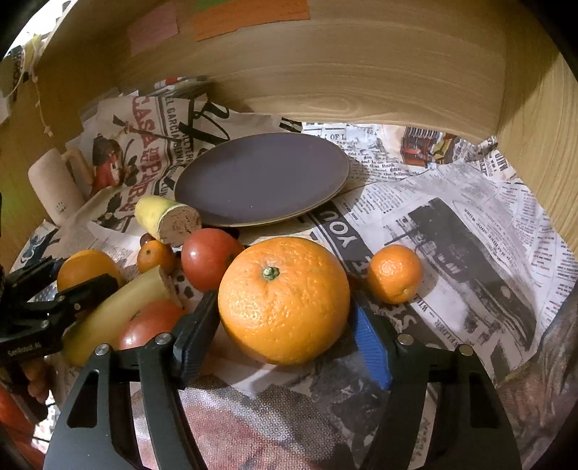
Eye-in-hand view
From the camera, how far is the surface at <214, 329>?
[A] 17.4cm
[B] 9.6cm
B

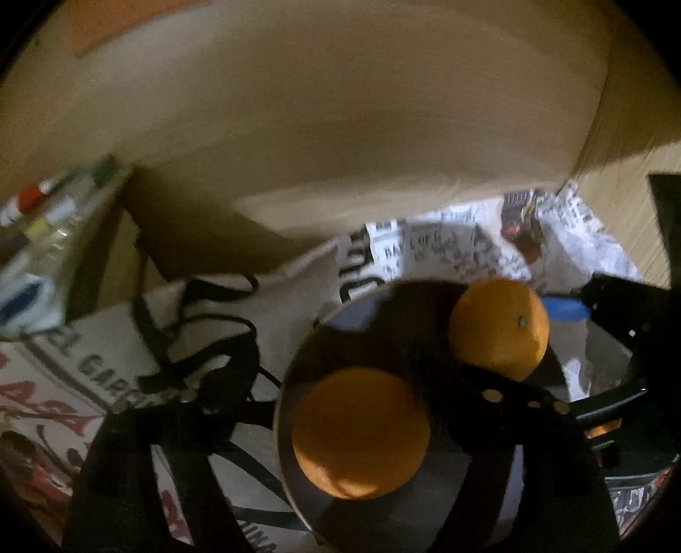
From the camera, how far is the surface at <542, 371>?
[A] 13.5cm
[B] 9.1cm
A

